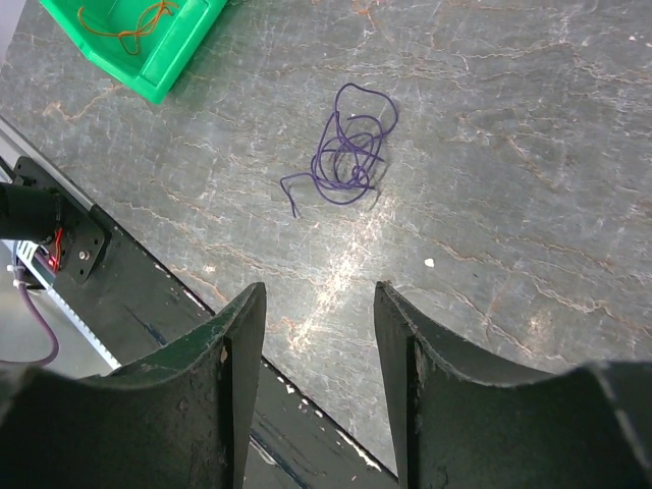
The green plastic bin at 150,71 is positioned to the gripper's left.
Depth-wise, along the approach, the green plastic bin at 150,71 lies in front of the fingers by 28.2 centimetres.
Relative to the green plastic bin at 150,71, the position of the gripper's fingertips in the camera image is lower.
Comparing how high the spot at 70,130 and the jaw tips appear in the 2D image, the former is higher.
